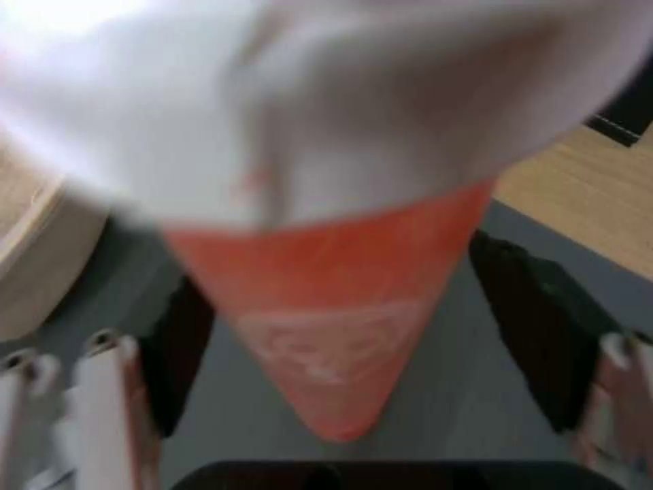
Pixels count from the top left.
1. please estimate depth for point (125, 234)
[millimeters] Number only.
225
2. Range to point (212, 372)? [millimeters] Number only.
183
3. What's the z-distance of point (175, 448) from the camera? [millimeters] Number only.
169
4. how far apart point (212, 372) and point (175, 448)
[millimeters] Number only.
33
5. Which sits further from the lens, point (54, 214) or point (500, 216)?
point (500, 216)
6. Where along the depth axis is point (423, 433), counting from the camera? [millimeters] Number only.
166
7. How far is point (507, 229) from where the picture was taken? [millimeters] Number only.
214
